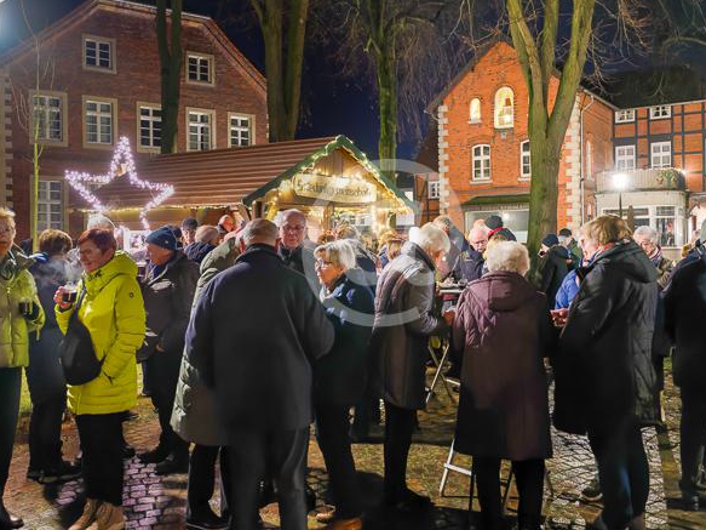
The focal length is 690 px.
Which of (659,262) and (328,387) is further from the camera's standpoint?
(659,262)

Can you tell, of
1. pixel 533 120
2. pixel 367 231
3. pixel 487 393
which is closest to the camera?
pixel 487 393

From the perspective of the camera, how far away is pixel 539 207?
12429 millimetres

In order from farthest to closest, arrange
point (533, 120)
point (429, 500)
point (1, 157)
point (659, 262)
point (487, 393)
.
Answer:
point (1, 157) > point (533, 120) > point (659, 262) > point (429, 500) > point (487, 393)

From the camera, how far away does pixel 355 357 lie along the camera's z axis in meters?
4.66

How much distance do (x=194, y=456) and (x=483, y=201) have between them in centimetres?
3124

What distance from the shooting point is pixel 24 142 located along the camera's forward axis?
2761cm

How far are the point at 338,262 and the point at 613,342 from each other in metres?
1.85

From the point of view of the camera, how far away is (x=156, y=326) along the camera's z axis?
5.53m

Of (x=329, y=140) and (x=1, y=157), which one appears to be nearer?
(x=329, y=140)

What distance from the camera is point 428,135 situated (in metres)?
40.2

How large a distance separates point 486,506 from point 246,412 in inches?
65.3

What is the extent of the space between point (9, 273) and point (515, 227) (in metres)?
31.8

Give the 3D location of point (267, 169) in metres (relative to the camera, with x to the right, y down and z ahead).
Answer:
(-1.75, -1.94, 13.88)

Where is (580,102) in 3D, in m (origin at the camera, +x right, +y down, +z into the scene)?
(10.72, -7.65, 32.20)

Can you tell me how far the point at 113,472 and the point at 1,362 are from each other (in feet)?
3.25

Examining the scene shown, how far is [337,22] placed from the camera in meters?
21.4

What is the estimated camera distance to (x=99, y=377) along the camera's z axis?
14.0ft

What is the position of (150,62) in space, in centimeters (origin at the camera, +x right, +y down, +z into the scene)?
(-910, -910, 3067)

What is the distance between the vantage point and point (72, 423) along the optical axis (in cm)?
709

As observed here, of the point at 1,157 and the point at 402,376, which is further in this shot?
the point at 1,157

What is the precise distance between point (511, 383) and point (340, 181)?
11171mm

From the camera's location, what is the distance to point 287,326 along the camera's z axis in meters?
3.66
